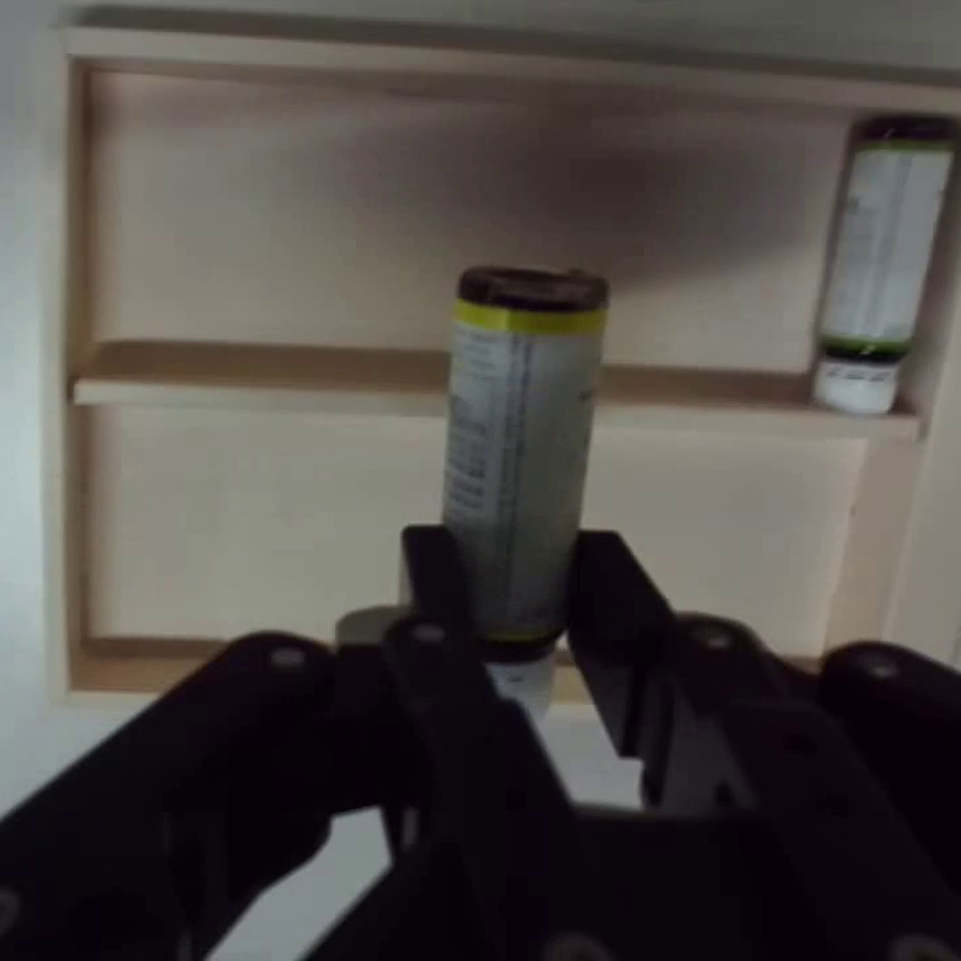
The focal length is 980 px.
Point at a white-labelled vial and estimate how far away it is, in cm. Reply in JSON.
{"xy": [519, 454], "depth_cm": 16.0}
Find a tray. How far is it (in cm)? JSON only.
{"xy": [58, 401], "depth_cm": 25.9}
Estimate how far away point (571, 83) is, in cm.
25.7
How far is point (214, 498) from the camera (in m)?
0.294
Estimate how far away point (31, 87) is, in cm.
26.0
